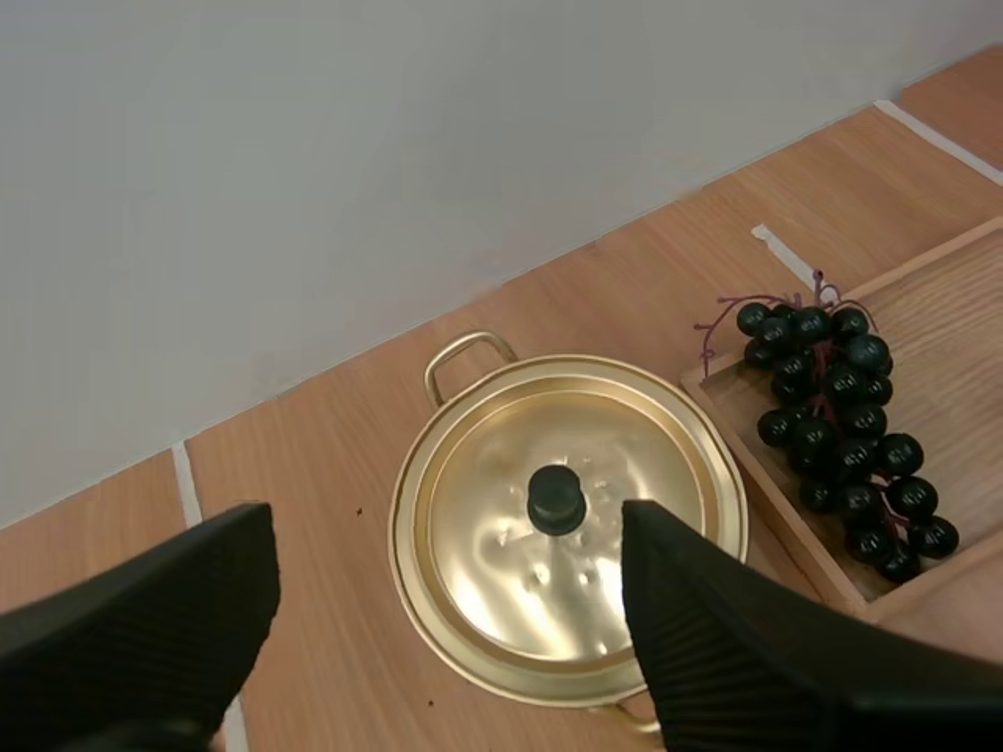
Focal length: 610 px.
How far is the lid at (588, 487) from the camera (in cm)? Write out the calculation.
True span ≈ 16.8 cm
Edge pixels: (451, 663), (669, 384)
Apparent span = √((669 − 451)² + (663 − 384)²) = 354 px
Depth = focal length × true span ÷ apparent span = 610 × 16.8 ÷ 354 = 28.9 cm
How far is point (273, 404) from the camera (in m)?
0.441
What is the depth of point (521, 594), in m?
0.274
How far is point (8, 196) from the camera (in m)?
0.266
